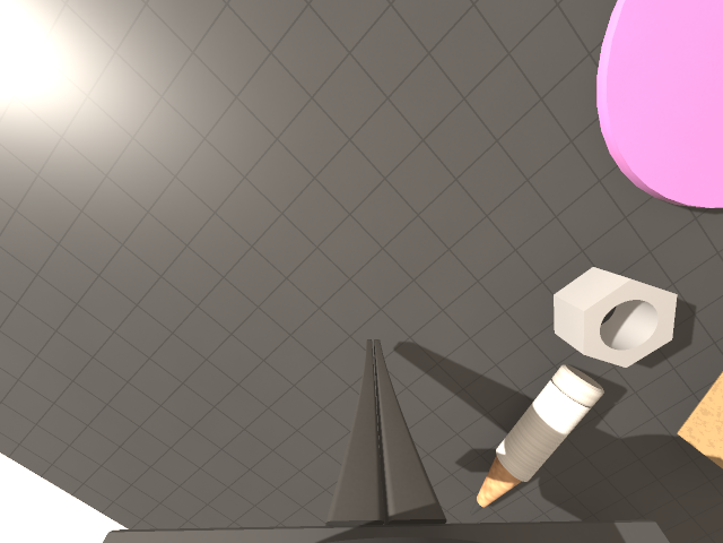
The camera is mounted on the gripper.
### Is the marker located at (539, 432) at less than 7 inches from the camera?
Yes.

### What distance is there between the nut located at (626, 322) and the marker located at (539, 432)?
~2.3 inches.

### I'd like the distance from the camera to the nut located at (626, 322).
~4.4 inches.

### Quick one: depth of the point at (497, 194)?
~4.1 inches.

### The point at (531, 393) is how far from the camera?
~5.1 inches.

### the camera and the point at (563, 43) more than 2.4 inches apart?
Yes.

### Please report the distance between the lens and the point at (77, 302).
~4.7 inches.

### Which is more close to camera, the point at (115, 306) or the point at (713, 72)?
The point at (713, 72).

